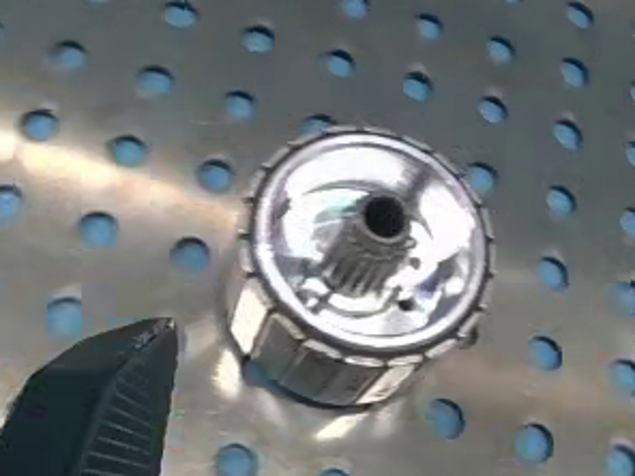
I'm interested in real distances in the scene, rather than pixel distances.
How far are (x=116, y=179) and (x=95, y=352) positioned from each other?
0.089m

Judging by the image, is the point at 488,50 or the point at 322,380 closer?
the point at 322,380

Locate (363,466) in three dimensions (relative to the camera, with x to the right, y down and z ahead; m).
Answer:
(0.008, 0.043, 0.161)

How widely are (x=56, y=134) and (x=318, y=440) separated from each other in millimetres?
81

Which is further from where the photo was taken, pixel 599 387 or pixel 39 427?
pixel 599 387

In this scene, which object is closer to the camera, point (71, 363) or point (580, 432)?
point (71, 363)

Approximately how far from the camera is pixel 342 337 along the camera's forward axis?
135 millimetres

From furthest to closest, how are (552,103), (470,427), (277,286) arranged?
(552,103) → (470,427) → (277,286)

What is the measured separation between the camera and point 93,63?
18.1 cm

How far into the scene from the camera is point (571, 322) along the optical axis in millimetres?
181

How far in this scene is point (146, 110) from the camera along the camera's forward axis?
0.179m

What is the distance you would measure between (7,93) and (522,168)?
0.113m

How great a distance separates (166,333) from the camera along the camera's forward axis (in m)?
0.098

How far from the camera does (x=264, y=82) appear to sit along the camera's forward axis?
0.619ft

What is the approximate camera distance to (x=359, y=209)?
13.8cm

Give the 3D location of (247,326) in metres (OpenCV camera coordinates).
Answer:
(-0.012, 0.015, 0.147)

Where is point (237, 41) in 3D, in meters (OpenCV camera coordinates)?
(-0.018, -0.044, 0.191)

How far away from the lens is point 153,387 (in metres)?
0.093

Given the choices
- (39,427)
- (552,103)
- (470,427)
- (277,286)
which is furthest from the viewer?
(552,103)

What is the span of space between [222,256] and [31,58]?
0.058 metres

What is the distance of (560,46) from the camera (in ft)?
0.694

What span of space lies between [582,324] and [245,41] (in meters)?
0.097

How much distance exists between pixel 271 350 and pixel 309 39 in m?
0.084
